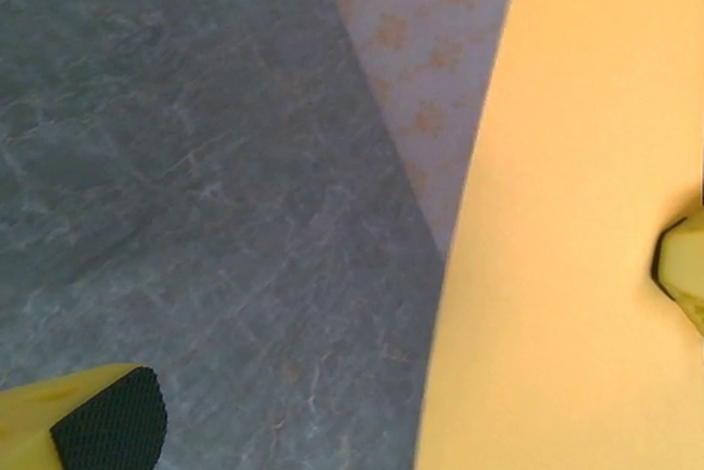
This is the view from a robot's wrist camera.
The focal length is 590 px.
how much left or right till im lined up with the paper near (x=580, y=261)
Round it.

Right 0.03 m.

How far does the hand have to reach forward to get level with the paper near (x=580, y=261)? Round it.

Roughly 0.06 m.

